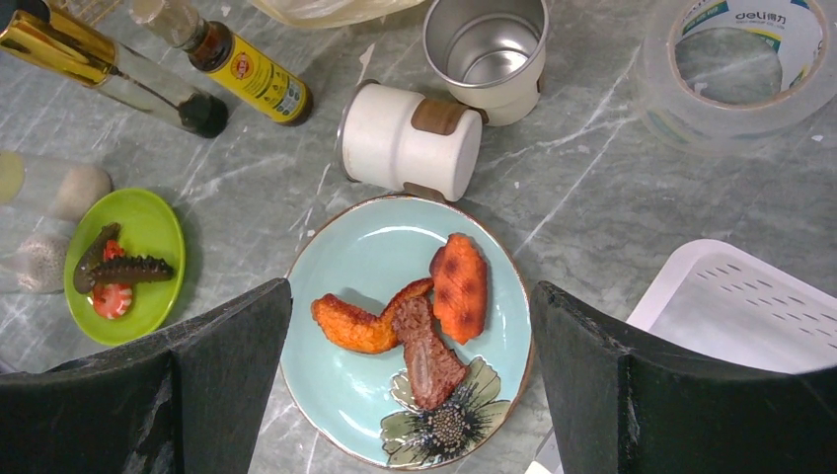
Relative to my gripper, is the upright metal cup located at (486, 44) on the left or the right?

right

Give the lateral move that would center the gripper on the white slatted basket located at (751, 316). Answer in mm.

209 mm to the right

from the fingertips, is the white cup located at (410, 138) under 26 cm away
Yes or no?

yes

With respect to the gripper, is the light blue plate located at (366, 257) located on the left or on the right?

left

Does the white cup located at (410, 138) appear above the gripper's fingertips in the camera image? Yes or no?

yes

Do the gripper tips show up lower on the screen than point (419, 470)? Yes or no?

no

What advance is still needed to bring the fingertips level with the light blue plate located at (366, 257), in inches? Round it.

5 in

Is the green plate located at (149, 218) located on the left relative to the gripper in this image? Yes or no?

yes

